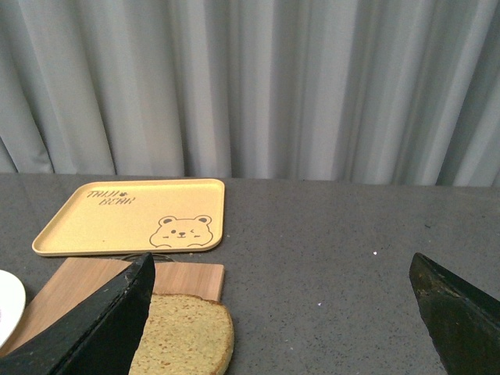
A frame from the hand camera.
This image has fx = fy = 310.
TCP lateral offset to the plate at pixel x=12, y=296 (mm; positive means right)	-314
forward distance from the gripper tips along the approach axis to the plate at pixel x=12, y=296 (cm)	19.8
